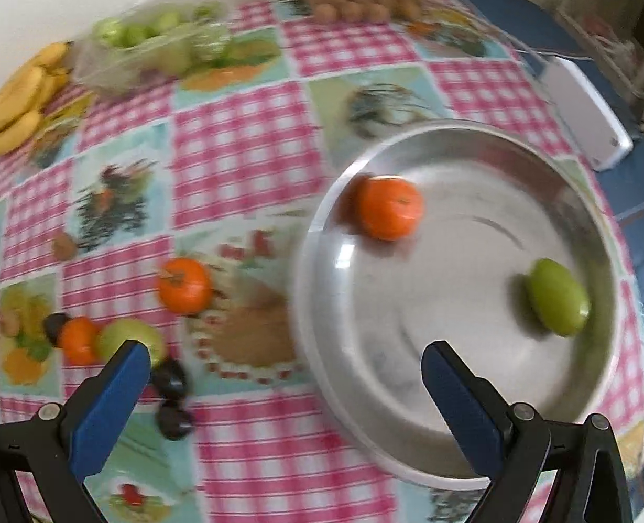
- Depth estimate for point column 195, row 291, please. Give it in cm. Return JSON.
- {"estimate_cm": 18.0}
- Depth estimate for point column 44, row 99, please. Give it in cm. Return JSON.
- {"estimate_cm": 27.2}
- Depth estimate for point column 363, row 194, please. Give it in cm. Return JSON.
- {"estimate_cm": 19.0}
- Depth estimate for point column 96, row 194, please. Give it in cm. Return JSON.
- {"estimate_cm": 23.6}
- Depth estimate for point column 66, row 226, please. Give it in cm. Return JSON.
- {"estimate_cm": 22.9}
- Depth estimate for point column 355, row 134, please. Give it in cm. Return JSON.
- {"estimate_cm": 23.5}
